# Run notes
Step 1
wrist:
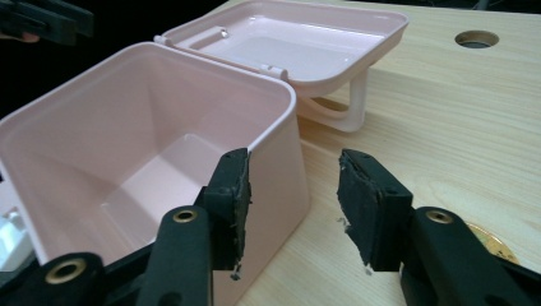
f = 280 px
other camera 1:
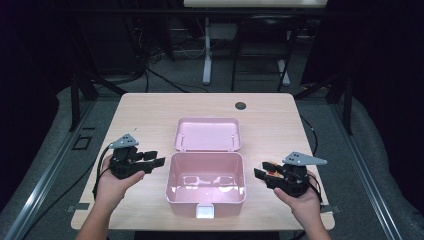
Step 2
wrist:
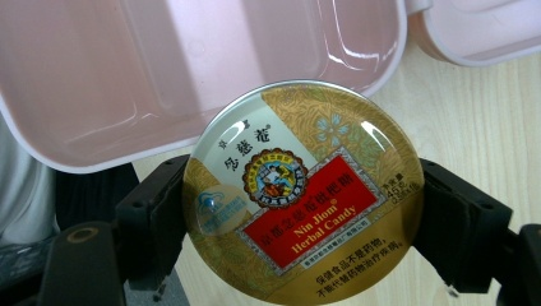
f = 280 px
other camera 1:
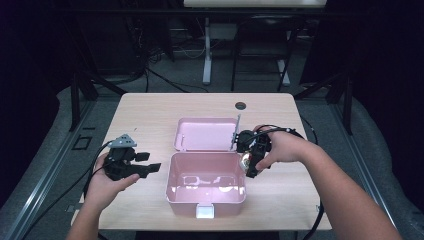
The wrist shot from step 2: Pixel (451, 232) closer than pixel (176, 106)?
Yes
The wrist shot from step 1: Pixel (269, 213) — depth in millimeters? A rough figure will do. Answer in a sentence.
Measured from the camera, pixel (269, 213) is 195 millimetres away.
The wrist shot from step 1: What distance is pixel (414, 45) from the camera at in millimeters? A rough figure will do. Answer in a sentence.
The camera sees pixel (414, 45) at a depth of 396 millimetres.
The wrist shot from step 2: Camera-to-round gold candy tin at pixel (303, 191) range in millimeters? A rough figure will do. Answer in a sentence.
Relative to the camera, the round gold candy tin at pixel (303, 191) sits at a depth of 69 millimetres.
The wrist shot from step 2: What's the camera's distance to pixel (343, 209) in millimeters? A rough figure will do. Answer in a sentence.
The picture puts pixel (343, 209) at a depth of 70 millimetres.
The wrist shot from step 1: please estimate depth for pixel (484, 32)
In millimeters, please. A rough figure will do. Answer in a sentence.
From where the picture was taken, pixel (484, 32) is about 383 millimetres away.
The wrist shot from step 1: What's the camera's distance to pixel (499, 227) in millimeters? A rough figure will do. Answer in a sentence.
The distance between the lens and pixel (499, 227) is 212 millimetres.
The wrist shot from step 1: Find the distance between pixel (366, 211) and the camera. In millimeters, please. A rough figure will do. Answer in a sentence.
From the lens, pixel (366, 211) is about 78 millimetres away.
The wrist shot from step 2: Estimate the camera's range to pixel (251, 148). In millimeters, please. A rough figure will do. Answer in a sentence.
Seen from the camera, pixel (251, 148) lies at a depth of 67 millimetres.
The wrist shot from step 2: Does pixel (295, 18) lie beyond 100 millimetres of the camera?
Yes
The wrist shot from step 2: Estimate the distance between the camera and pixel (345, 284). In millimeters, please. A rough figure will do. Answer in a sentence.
Pixel (345, 284) lies at roughly 77 millimetres from the camera.
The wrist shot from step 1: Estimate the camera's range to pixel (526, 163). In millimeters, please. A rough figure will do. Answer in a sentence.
The depth at pixel (526, 163) is 242 millimetres.
